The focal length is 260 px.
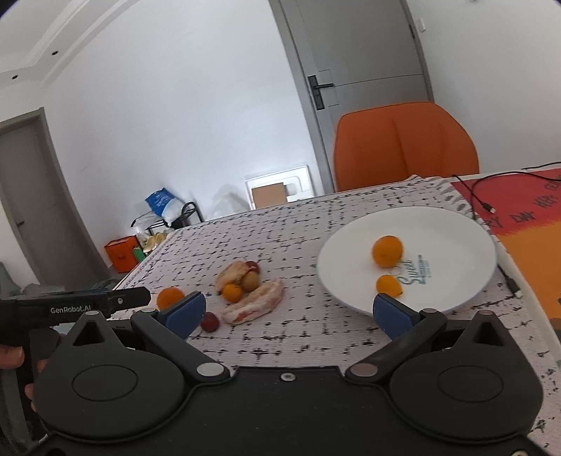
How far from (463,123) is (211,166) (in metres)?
1.706

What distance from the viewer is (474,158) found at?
63.1cm

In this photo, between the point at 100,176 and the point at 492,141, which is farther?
the point at 100,176

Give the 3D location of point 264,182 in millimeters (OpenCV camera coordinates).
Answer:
(-168, -348, 1825)

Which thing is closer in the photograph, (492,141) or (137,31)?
(492,141)

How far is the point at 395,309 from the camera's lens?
0.100 metres

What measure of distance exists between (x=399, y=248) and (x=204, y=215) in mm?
1968

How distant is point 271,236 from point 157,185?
1916 millimetres

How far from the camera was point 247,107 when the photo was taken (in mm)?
1621

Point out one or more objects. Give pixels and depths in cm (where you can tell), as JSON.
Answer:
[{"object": "red-orange mat", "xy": [519, 207]}, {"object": "loose fruits", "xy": [254, 302], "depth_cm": 29.1}, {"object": "black cable", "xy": [488, 207]}]

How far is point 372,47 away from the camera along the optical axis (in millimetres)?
1299

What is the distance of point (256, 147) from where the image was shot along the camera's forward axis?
5.728 feet

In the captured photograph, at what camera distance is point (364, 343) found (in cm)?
21.8

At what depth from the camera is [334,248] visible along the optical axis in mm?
319

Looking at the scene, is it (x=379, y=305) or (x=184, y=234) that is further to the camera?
(x=184, y=234)

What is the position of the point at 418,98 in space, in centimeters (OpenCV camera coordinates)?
(85.1, -87.1, 139.5)

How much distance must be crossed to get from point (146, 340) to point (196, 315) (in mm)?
49

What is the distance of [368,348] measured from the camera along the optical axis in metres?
0.211
